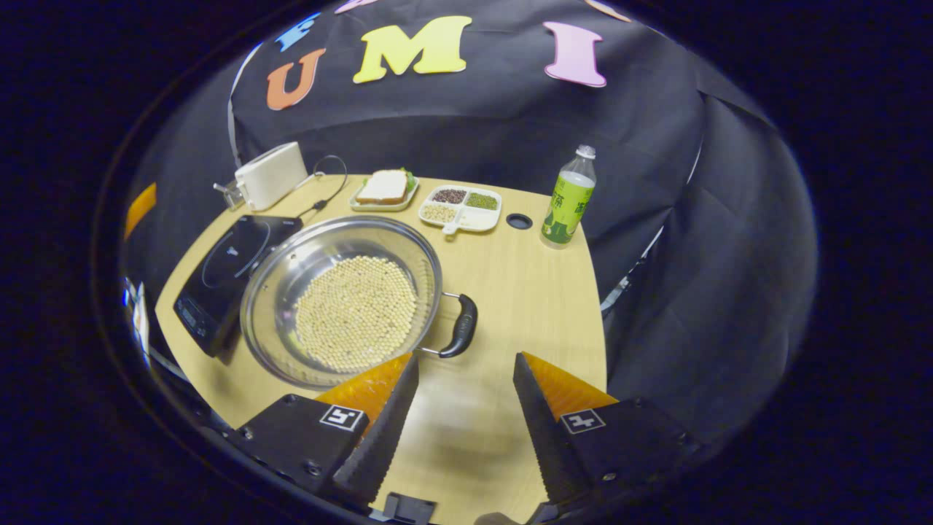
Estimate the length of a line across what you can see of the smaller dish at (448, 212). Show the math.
True size ≈ 17.2 cm
Edge pixels: (419, 209), (501, 209)
Apparent size = 501 - 419 = 82 px
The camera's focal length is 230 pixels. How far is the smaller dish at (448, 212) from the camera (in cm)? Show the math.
Distance from the camera = focal length × true size / apparent size = 230 × 17.2 / 82 = 48.2 cm
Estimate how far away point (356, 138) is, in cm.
59.2
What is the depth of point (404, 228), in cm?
30.5
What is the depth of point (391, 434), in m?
0.074
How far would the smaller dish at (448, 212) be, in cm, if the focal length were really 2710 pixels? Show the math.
Distance from the camera = focal length × true size / apparent size = 2710 × 17.2 / 82 = 568.4 cm
